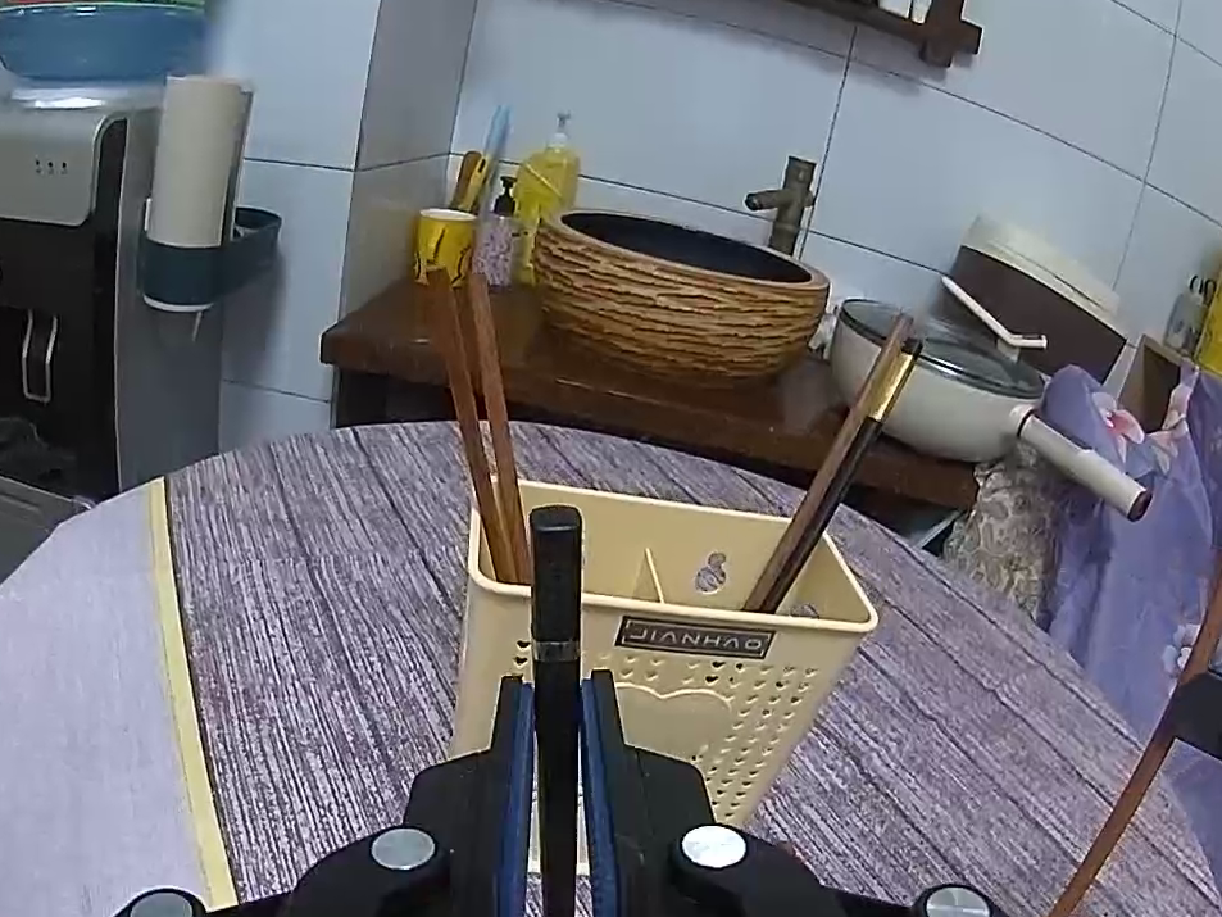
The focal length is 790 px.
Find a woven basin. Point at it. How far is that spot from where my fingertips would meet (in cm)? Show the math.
Where the fingertips would meet: pixel (553, 699), depth ≈ 13.1 cm
Woven basin: pixel (663, 295), depth ≈ 83.0 cm
Ahead = object depth - fingertip depth = 83.0 - 13.1 = 69.9 cm
Right of the fingertips ≈ 11.8 cm
Down from the fingertips ≈ -25.1 cm
Total distance = sqrt(ahead^2 + right^2 + down^2) = sqrt(69.9^2 + 11.8^2 + (-25.1)^2) = 75.2 cm
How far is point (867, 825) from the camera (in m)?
0.366
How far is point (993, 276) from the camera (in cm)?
96.4
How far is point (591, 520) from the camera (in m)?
0.305
